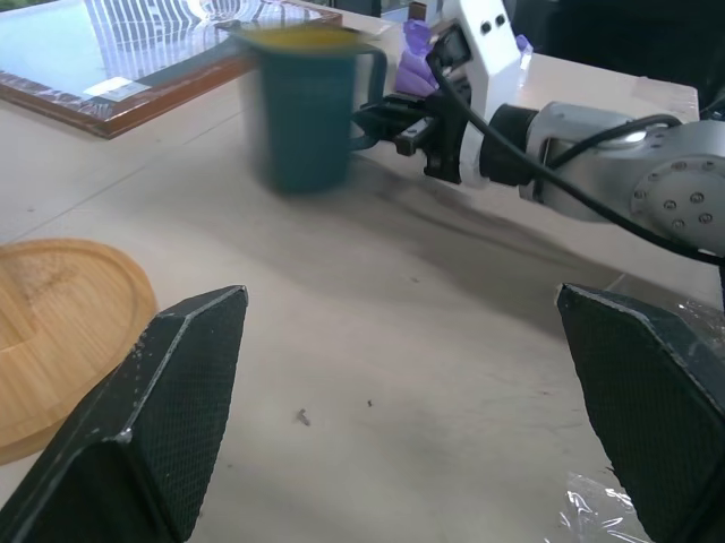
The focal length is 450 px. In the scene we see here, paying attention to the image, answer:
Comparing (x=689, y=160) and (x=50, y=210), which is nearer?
(x=689, y=160)

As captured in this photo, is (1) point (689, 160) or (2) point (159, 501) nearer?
(2) point (159, 501)

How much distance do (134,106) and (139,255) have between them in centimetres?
19.1

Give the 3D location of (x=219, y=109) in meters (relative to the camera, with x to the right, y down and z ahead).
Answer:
(-0.141, -0.162, 0.435)

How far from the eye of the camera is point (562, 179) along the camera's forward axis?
245mm

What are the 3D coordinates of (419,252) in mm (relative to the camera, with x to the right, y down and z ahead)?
(36, -13, 285)

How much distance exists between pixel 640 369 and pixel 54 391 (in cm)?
22.4

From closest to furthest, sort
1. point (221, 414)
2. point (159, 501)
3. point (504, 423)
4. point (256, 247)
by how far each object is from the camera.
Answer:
point (159, 501) → point (221, 414) → point (504, 423) → point (256, 247)

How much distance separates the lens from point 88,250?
0.852 feet

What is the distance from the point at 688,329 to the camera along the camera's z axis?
70 millimetres

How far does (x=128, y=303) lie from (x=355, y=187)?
17.7 centimetres

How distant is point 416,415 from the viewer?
20.4 centimetres

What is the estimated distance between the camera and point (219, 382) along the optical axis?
83 mm

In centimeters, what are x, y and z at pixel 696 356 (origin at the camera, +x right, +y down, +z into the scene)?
(4.8, 1.2, 6.4)

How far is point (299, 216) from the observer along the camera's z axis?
12.13 inches

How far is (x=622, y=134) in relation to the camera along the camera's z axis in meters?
0.230

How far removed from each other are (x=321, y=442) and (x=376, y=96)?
0.724ft

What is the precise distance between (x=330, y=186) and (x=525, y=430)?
0.210m

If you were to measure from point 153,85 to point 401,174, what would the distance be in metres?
0.264

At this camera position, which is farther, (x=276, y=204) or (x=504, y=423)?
(x=276, y=204)

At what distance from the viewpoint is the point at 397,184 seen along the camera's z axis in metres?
0.342

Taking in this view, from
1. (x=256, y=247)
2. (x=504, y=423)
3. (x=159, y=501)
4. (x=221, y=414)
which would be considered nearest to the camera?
(x=159, y=501)

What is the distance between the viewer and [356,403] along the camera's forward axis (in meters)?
0.207
